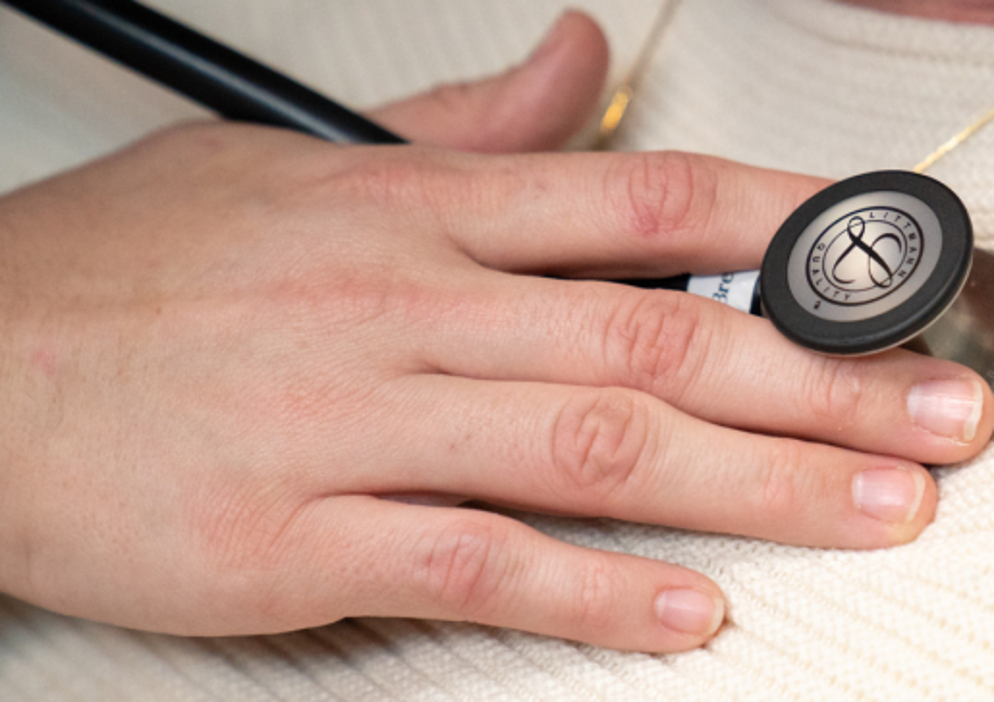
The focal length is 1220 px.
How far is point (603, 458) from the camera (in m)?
0.20
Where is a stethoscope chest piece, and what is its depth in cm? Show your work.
Location: (867, 263)
Edges: (767, 315), (966, 209)
Apparent size = √((966 − 767)² + (315 − 209)²) = 225 px
Physical size ≈ 3.5 cm
Distance = focal length × physical size / apparent size = 1220 × 3.5 / 225 = 19.0 cm
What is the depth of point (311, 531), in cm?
20.8
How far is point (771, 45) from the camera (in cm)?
27.7
